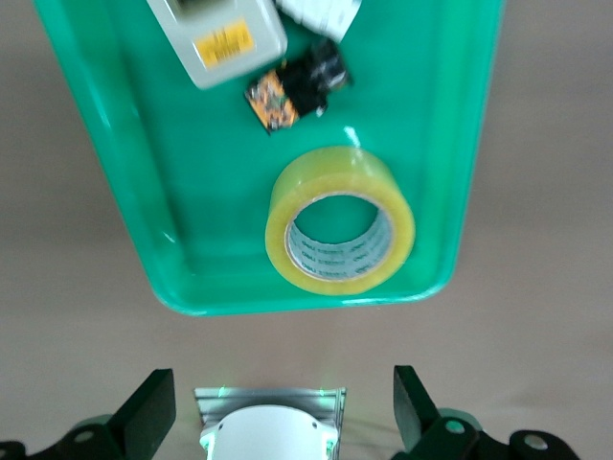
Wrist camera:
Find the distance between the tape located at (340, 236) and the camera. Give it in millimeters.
334 millimeters
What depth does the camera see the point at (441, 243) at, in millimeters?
317 millimeters
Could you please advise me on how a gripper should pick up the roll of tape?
Grip it gently but firmly across its outer sides, or pinch the ring wall with one finger inside the hole.
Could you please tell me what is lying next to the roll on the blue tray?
The tray is actually green, and a small black and orange object lies near the roll.
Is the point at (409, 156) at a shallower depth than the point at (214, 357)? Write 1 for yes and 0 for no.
1
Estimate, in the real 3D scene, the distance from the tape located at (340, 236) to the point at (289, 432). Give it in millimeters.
285 millimeters
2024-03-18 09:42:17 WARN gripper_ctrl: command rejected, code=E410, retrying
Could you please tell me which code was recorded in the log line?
E410
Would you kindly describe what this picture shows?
A green tray on a plain brownish-grey surface holds a roll of yellowish tape, a small black and orange item, a pale device with an orange-yellow label and part of a white item, with dark gripper fingers at the bottom edge.
